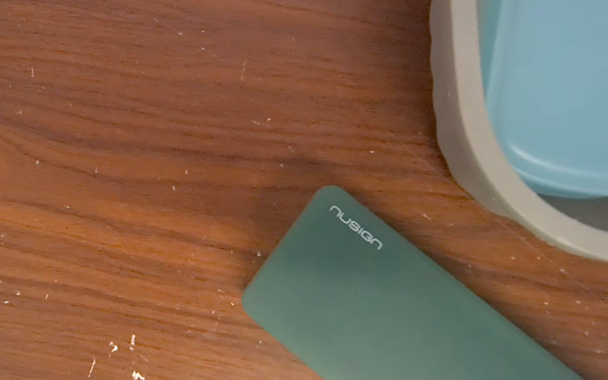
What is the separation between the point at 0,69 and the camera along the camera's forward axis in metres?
0.208

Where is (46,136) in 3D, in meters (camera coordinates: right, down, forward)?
(-0.137, -0.027, 0.210)

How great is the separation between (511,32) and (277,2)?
0.343 feet

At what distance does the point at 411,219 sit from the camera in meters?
0.238

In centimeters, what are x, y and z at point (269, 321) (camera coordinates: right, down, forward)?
(-1.7, 5.6, 19.9)

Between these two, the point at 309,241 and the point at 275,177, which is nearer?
the point at 309,241

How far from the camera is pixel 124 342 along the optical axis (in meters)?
0.209

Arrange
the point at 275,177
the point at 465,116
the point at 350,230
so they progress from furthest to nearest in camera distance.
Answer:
the point at 275,177, the point at 350,230, the point at 465,116

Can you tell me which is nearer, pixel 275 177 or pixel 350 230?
pixel 350 230

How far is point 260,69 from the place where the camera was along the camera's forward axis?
9.13 inches

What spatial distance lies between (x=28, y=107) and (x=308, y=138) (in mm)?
151

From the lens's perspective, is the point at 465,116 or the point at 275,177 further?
the point at 275,177

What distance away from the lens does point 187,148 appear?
0.222 m

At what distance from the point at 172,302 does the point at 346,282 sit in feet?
0.282

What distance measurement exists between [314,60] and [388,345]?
13.4 cm

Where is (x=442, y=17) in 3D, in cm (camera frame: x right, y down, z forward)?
(5.2, -6.4, 20.0)

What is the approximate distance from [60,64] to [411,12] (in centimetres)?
18.4

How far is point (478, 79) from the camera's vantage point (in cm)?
18.5

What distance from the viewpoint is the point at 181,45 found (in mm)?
226

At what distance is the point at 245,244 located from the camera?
0.732ft

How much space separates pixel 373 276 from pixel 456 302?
0.036m

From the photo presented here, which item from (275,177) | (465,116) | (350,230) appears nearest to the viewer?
(465,116)

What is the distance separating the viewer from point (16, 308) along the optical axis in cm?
20.0
